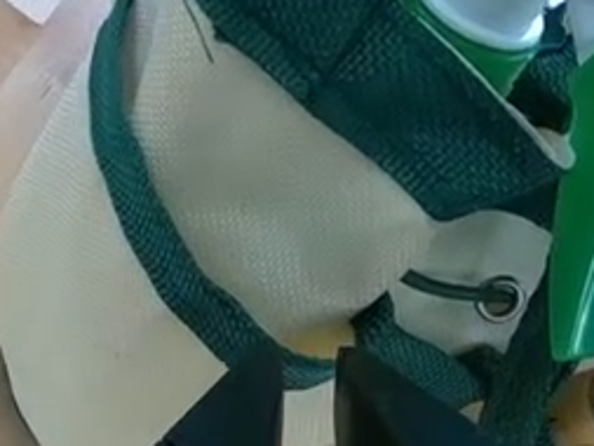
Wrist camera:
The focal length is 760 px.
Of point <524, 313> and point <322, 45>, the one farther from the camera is point <524, 313>.
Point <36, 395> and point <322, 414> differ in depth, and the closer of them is point <322, 414>.
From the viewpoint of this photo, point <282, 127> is five inches away.
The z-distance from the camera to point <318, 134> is five inches.
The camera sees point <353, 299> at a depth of five inches.
